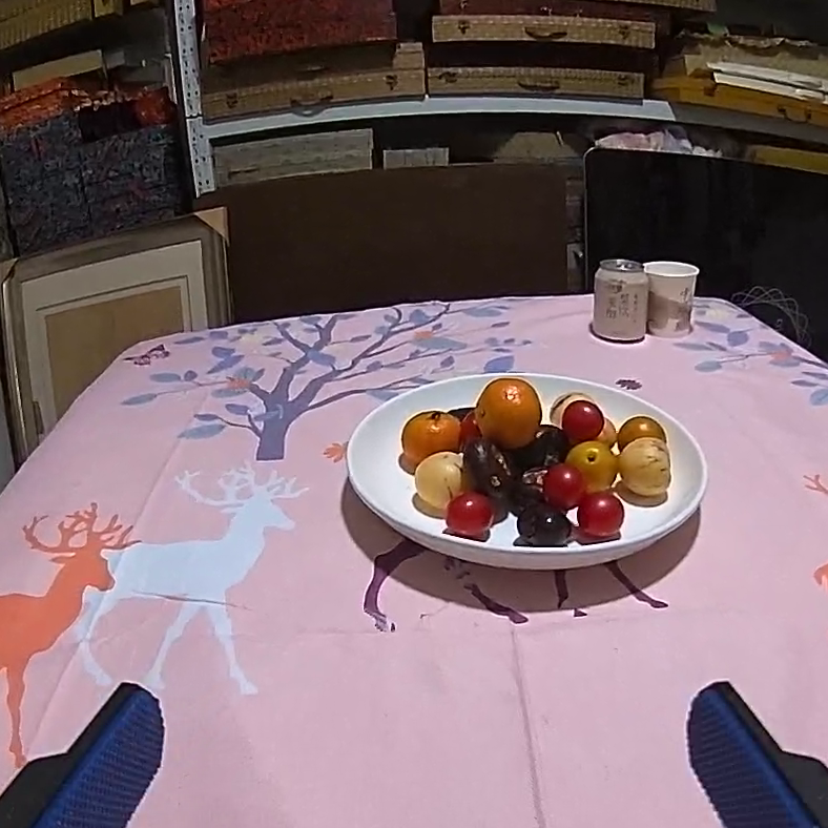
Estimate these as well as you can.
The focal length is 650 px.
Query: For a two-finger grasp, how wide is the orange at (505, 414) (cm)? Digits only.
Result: 4.3
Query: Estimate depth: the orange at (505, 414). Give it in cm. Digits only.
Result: 42.1
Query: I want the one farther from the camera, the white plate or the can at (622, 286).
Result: can
